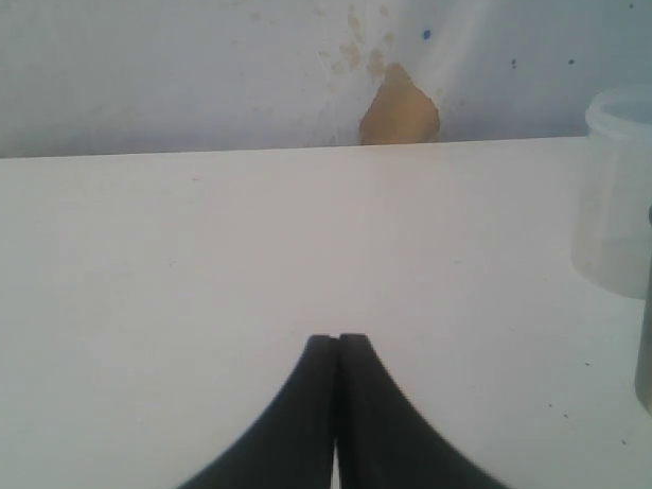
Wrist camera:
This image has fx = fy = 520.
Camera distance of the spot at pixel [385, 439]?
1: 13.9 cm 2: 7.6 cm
2
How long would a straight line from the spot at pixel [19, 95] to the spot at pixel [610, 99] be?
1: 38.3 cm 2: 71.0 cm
2
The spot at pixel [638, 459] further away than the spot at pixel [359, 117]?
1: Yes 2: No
2
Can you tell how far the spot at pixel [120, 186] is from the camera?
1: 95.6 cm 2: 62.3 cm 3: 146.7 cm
2
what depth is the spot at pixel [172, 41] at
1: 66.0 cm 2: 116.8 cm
1
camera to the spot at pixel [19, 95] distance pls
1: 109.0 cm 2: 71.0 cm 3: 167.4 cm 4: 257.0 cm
2
